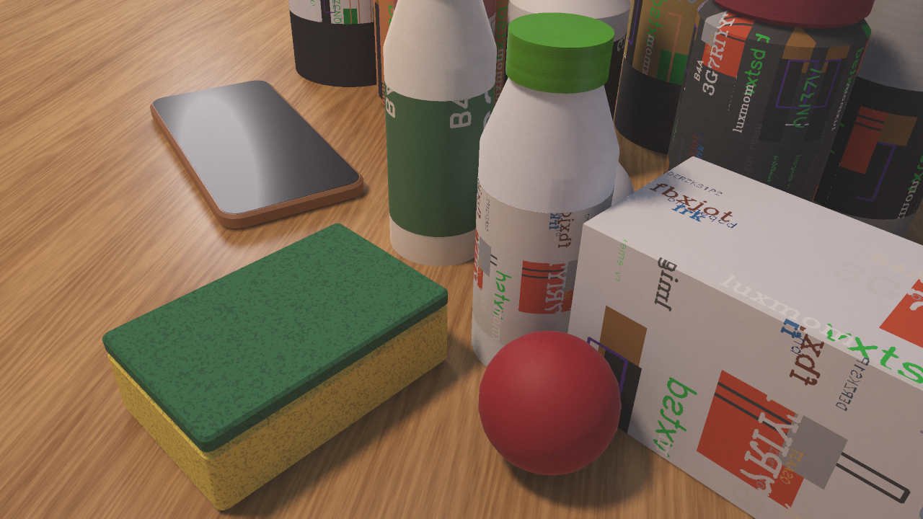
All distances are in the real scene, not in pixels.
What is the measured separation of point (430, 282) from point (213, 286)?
0.073 meters

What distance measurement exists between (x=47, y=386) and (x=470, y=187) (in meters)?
0.168

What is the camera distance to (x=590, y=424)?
0.207 meters

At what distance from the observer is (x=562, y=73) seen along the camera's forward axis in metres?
0.204

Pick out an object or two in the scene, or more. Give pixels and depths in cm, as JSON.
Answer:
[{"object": "ball", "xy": [549, 403], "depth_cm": 20.5}, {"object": "bottle", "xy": [541, 176], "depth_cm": 21.5}]

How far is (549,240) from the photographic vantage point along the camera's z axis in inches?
8.96

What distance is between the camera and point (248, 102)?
42.8 cm

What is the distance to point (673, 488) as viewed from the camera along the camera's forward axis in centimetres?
22.7

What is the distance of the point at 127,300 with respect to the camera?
0.964ft

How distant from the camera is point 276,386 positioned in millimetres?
214

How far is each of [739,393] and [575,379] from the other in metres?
0.045

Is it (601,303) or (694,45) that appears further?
(694,45)

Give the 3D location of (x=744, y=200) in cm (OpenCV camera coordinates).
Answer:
(8.7, -1.8, 23.1)

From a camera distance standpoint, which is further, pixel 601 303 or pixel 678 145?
pixel 678 145

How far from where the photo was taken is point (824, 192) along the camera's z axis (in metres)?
0.335

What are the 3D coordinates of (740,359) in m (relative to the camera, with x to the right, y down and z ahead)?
(0.074, 0.027, 0.199)

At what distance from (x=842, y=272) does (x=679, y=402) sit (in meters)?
0.058

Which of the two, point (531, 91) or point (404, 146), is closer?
point (531, 91)
